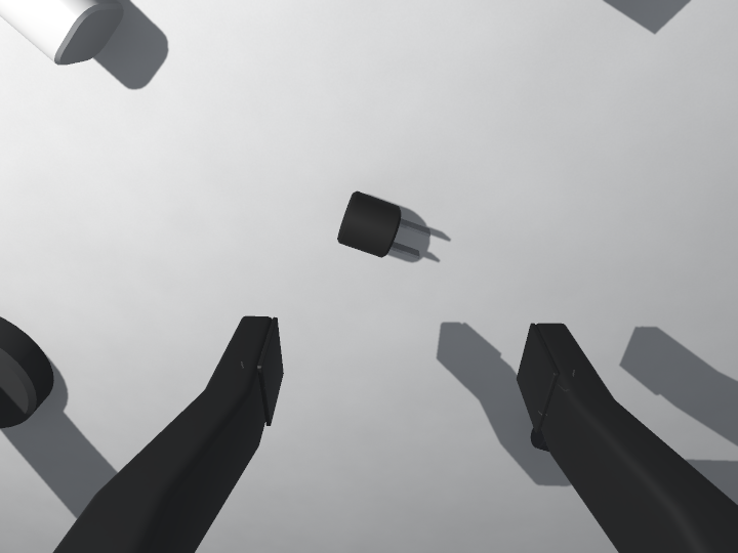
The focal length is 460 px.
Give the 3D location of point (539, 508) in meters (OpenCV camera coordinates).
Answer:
(0.130, 0.177, 0.347)

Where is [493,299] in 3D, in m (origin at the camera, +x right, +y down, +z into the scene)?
(0.068, 0.013, 0.249)

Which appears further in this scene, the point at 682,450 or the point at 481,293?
the point at 682,450

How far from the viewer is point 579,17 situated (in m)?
0.178

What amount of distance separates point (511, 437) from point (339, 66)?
25.3 centimetres

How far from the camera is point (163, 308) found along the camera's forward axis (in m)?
0.263

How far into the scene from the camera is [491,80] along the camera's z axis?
0.191 meters

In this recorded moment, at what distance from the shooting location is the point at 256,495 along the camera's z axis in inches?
13.96

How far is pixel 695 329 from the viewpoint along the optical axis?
254 mm

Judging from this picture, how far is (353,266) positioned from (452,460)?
0.561 feet

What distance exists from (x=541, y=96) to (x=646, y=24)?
0.044 m

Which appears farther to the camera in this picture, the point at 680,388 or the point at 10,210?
the point at 680,388

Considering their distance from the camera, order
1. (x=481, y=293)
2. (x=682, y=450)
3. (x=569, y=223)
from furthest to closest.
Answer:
(x=682, y=450), (x=481, y=293), (x=569, y=223)

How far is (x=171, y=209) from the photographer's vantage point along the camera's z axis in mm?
229

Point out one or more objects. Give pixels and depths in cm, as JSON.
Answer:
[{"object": "plug", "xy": [375, 226], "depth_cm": 20.1}]

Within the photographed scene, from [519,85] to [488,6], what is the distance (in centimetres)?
3.3

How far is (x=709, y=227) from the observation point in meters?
0.222

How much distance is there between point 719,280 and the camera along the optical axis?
23.7 centimetres
